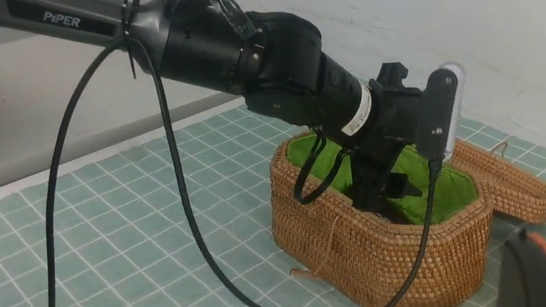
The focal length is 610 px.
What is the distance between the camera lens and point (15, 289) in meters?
0.77

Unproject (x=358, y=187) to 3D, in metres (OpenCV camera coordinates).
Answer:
(0.078, 0.031, 0.553)

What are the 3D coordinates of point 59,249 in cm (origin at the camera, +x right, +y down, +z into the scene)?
(-27.9, 12.6, 83.3)

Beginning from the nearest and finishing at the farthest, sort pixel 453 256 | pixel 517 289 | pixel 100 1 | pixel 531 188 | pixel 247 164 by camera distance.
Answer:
pixel 517 289 → pixel 100 1 → pixel 453 256 → pixel 531 188 → pixel 247 164

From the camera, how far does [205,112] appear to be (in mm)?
1168

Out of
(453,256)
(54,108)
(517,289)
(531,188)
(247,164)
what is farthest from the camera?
(54,108)

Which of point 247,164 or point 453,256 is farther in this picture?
point 247,164

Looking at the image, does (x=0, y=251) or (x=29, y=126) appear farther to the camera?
(x=29, y=126)

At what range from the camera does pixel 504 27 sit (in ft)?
3.08

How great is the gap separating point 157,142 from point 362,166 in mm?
603

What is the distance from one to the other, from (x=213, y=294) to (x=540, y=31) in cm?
61.8

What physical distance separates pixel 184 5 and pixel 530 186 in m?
0.55

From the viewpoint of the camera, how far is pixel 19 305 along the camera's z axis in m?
0.75

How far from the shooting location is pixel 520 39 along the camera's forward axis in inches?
36.53

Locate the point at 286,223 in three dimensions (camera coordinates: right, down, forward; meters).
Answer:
(0.016, 0.086, 0.751)

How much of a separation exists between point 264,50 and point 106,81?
3.124ft

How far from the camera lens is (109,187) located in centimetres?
96.1

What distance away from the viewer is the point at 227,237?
32.55 inches

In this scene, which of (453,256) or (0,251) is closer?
(453,256)

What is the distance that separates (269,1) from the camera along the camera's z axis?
131.9 centimetres

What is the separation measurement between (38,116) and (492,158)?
2.771 ft

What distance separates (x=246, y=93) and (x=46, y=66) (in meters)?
1.10

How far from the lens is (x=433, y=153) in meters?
0.48
